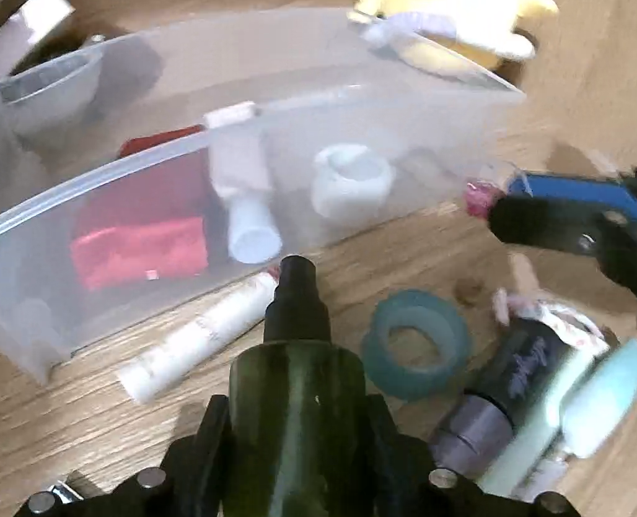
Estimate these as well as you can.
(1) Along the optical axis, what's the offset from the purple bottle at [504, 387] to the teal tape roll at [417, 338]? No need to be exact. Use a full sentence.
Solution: How much farther the teal tape roll at [417, 338] is than the purple bottle at [504, 387] from the camera: 4 cm.
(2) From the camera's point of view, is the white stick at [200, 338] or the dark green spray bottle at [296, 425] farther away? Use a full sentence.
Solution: From the camera's viewpoint, the farther of the dark green spray bottle at [296, 425] and the white stick at [200, 338] is the white stick.
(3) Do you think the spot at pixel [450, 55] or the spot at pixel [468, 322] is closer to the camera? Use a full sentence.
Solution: Between the spot at pixel [450, 55] and the spot at pixel [468, 322], the one closer to the camera is the spot at pixel [468, 322].
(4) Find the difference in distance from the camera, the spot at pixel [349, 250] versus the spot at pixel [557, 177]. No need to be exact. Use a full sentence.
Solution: The additional distance from the camera to the spot at pixel [349, 250], beyond the spot at pixel [557, 177], is 5 cm.
